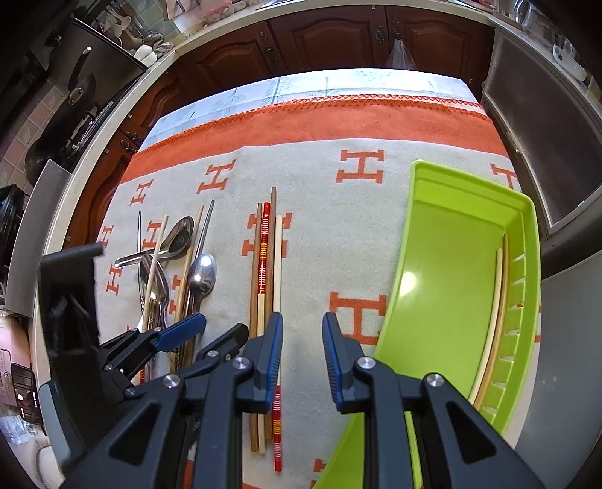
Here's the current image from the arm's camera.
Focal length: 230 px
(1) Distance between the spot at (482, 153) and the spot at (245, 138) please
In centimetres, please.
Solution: About 29.6 cm.
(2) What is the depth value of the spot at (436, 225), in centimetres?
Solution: About 17.4 cm.
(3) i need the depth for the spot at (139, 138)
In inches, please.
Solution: About 18.5 in.
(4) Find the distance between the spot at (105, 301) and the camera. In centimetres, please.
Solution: About 26.1 cm.
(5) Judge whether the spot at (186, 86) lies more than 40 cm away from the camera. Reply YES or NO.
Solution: YES.
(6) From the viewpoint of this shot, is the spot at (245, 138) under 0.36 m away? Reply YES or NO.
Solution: YES.
